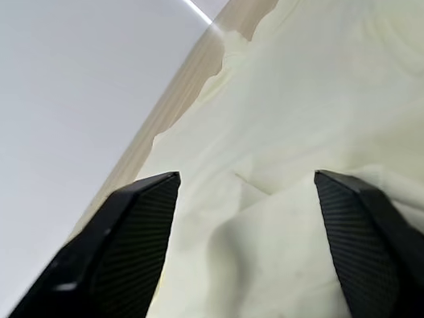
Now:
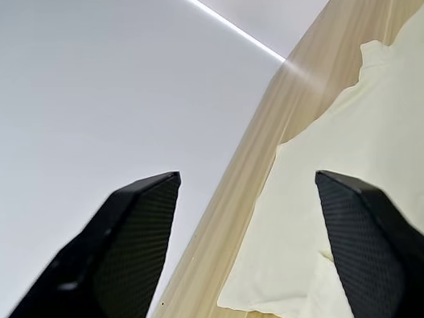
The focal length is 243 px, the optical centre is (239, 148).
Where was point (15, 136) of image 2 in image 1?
out of view
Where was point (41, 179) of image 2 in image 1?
out of view
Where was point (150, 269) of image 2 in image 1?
on the gripper
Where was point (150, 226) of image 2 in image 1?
on the gripper
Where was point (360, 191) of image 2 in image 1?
on the gripper
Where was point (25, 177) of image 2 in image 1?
out of view
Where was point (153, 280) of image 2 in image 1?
on the gripper
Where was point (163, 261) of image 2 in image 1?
on the gripper
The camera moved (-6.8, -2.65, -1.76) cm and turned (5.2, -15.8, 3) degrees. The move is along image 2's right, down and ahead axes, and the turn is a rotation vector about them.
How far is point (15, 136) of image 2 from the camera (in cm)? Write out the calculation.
Same point in image 1: out of view, so can't triangulate
Depth ≈ 54.7 cm
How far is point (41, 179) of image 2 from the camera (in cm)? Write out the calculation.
Same point in image 1: out of view, so can't triangulate
Depth ≈ 54.0 cm
